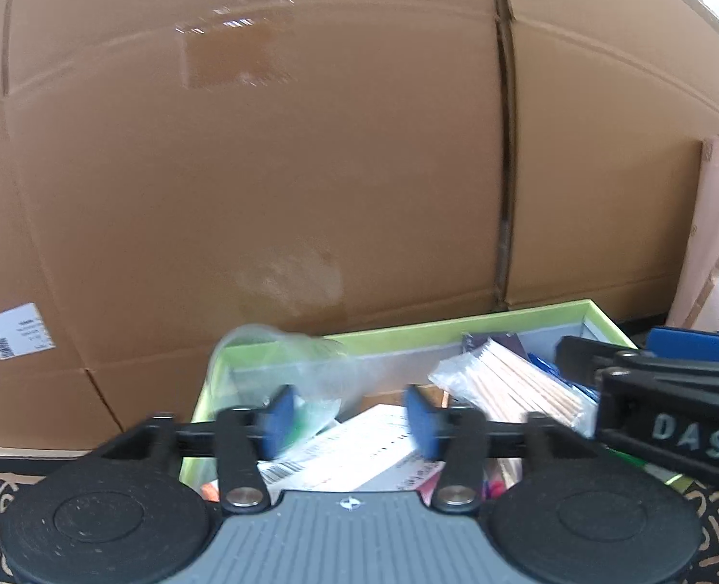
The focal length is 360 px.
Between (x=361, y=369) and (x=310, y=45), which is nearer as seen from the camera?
(x=310, y=45)

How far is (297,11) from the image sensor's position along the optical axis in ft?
0.507

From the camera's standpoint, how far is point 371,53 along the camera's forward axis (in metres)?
0.176

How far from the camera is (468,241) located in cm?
24.7

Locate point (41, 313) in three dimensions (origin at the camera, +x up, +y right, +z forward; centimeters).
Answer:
(-1.3, -23.3, 18.5)

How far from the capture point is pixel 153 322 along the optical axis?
0.214 m

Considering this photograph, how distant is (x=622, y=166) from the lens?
0.235 metres

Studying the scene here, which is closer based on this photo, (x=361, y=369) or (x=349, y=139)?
(x=349, y=139)

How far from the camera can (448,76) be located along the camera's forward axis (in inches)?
7.54

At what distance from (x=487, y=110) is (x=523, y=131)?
3.0 centimetres

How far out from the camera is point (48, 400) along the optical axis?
0.212 m

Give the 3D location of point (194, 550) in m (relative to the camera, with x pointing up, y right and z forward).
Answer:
(-0.040, -0.025, 0.040)

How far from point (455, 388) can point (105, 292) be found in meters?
0.224

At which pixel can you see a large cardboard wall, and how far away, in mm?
(306,171), 200 mm

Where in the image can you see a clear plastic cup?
(277, 363)

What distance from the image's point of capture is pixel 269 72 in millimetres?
169

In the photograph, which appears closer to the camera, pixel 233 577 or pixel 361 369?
pixel 233 577

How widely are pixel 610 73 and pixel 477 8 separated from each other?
130mm

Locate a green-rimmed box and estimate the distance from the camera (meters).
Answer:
(450, 322), 0.235 meters

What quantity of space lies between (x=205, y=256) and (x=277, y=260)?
0.045 meters
